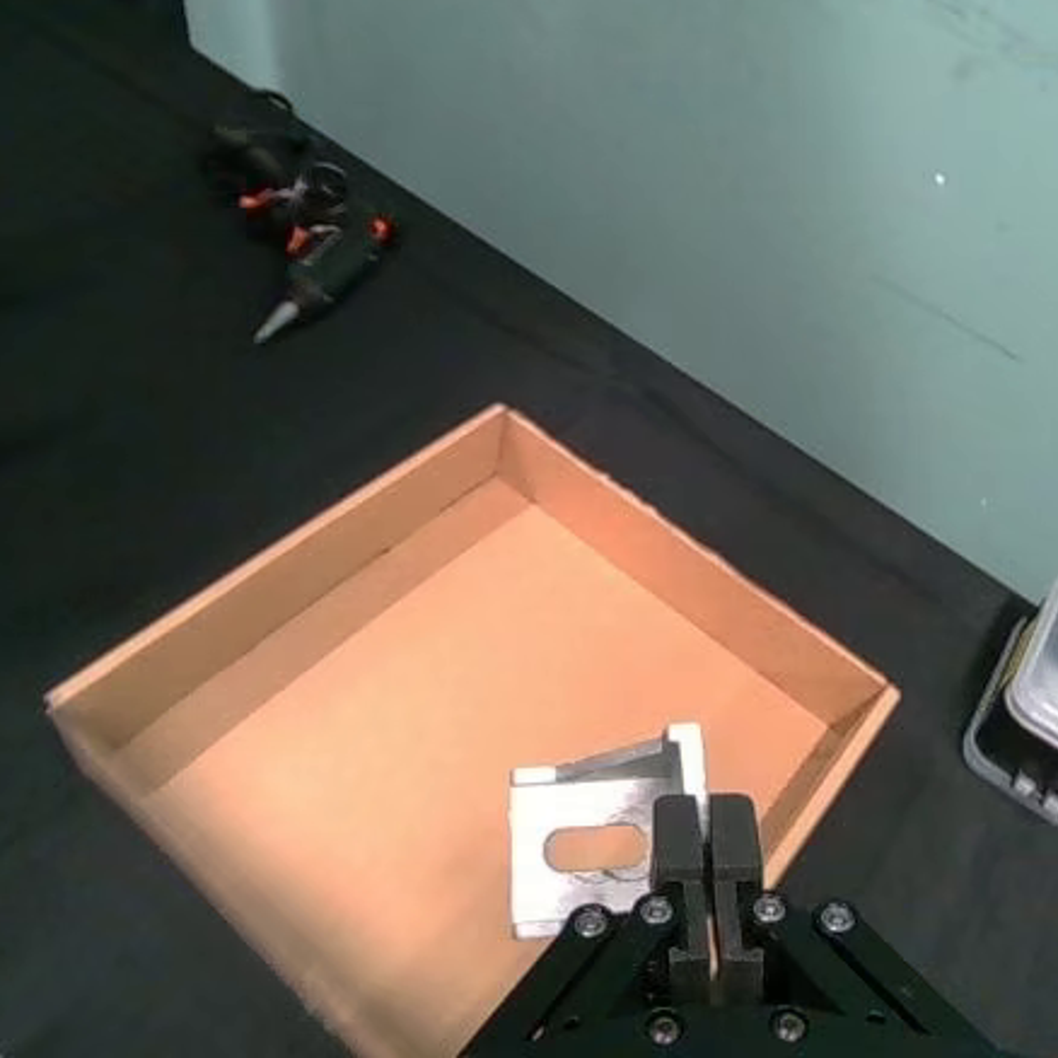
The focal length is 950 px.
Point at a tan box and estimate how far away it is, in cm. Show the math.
Location: (312, 733)
Endpoints: (222, 910), (734, 572)
Size in the image = √((734 − 222)² + (910 − 572)²) = 614 px
True size ≈ 21.1 cm
Depth = focal length × true size ÷ size in the image = 950 × 21.1 ÷ 614 = 32.6 cm
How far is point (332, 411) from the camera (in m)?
0.44
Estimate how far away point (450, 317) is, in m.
0.50
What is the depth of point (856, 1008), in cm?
11.6
